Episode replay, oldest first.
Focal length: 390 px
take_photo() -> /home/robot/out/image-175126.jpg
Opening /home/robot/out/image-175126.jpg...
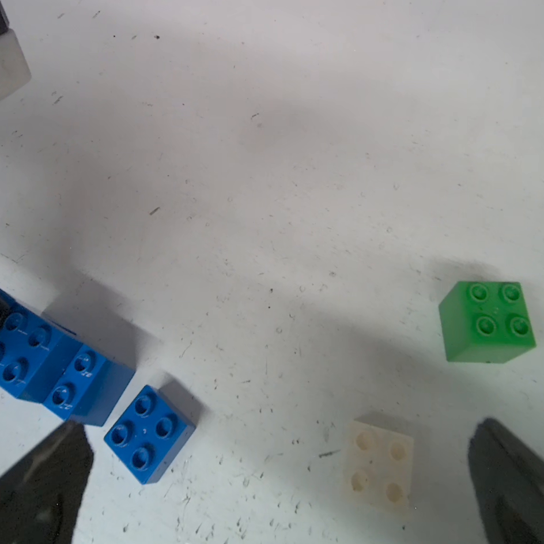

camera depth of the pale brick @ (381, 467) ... 18.5 centimeters
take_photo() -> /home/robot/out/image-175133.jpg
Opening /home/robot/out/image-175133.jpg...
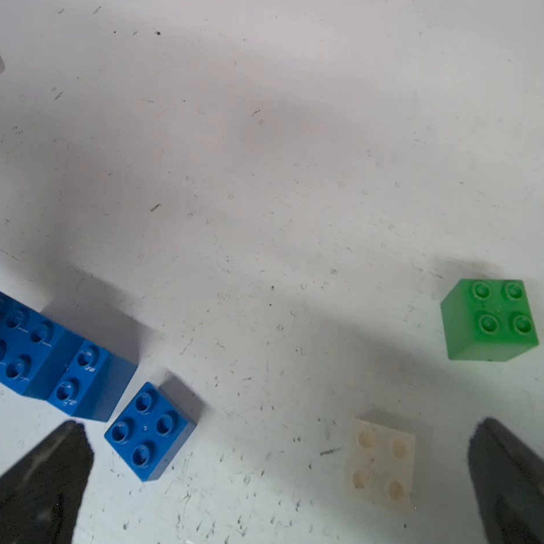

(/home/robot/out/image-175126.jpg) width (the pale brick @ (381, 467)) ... 3.2 centimeters
